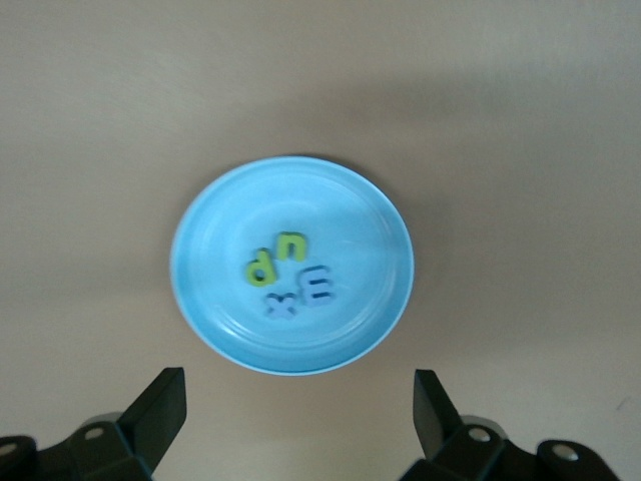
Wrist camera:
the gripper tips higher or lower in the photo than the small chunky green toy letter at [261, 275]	lower
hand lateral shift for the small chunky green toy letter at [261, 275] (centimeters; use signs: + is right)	-4
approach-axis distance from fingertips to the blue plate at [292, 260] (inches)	7
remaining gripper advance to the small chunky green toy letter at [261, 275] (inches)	7
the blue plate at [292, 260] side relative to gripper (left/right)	left
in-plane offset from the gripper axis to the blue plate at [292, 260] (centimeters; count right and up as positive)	(-2, 3)
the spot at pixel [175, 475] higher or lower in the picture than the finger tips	lower
